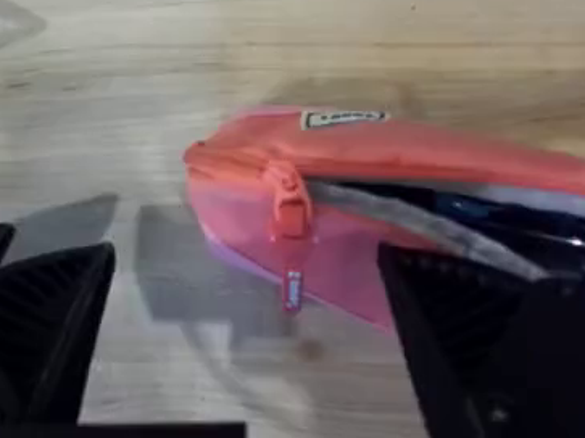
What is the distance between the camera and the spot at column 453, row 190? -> Its depth is about 8.6 in.
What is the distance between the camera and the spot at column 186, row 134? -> Its depth is about 11.7 in.
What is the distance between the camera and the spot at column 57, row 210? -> Its depth is about 11.9 in.
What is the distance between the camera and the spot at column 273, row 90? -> Its depth is about 11.6 in.
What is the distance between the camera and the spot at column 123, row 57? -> Its depth is about 11.7 in.
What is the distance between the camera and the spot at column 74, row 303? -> Its depth is about 5.9 in.
